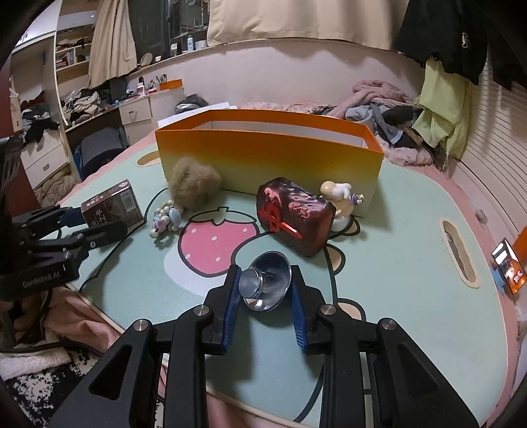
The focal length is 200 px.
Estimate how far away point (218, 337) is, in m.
0.062
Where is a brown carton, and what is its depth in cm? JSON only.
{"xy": [110, 206], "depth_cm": 14.7}
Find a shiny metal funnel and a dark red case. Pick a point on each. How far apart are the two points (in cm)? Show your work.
Shiny metal funnel: pixel (267, 285), depth ≈ 10.5 cm
Dark red case: pixel (296, 216), depth ≈ 12.6 cm
Offset across the image ≈ 4.2 cm
Depth offset = 12.6 − 10.5 = 2.1 cm
Straight-line distance = √(offset across the image² + depth offset²) = √(4.2² + 2.1²) = 4.7 cm
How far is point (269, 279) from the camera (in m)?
0.107
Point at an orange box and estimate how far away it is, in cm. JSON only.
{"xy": [263, 158], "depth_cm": 17.3}
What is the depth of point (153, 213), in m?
0.184
